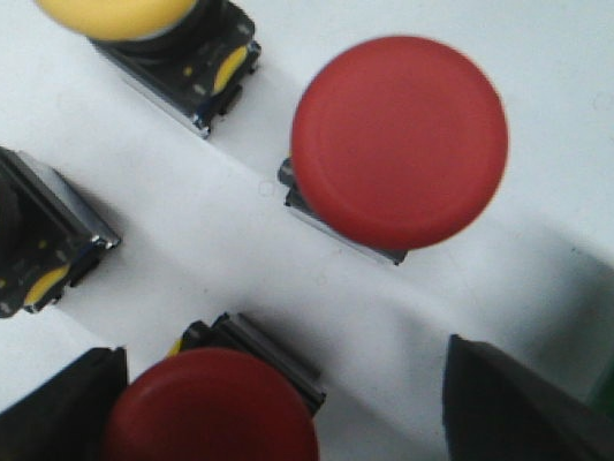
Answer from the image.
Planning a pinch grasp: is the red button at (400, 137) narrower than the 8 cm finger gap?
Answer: Yes
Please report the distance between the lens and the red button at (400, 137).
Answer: 9.9 cm
